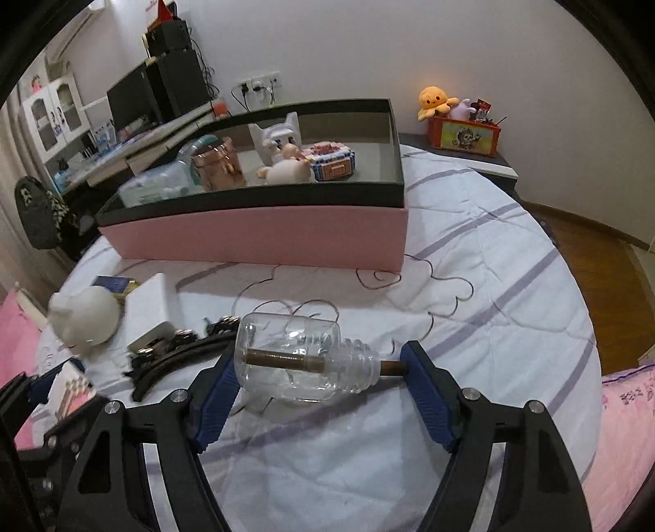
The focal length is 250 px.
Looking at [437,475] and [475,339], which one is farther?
[475,339]

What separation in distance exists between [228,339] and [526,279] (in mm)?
182

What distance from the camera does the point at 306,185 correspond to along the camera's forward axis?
115 mm

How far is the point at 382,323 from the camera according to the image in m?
0.123

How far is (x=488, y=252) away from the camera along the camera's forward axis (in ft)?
0.459

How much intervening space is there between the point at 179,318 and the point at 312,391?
0.327 ft

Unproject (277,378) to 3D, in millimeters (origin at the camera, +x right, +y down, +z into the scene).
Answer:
(-18, 39, 95)

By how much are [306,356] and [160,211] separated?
14.1 cm

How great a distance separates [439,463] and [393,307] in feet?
0.267

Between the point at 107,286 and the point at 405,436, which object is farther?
the point at 107,286

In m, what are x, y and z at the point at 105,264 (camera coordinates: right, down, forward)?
(-0.244, -0.018, 0.205)

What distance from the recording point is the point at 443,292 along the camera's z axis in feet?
0.419

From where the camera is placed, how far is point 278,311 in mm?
138

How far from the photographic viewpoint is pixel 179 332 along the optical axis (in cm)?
12.9

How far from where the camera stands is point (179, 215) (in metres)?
0.143

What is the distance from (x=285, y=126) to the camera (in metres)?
0.211

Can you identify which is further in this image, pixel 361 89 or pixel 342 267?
pixel 361 89
